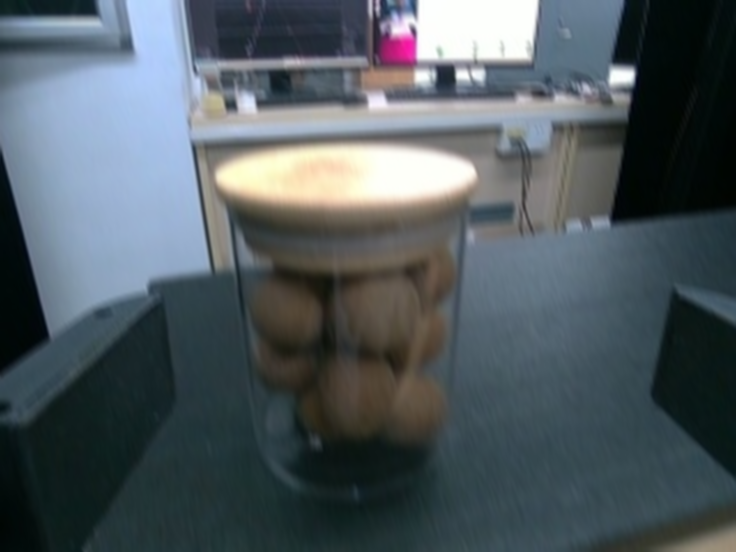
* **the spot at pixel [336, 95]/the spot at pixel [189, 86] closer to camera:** The spot at pixel [189, 86]
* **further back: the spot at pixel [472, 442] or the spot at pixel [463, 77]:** The spot at pixel [463, 77]
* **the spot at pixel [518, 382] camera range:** 0.41 meters
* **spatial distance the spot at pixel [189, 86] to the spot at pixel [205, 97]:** 0.06 meters
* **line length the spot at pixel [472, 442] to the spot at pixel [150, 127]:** 1.32 meters
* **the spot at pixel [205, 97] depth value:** 1.41 meters
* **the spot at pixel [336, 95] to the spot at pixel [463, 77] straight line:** 0.60 meters
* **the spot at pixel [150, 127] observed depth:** 1.36 meters
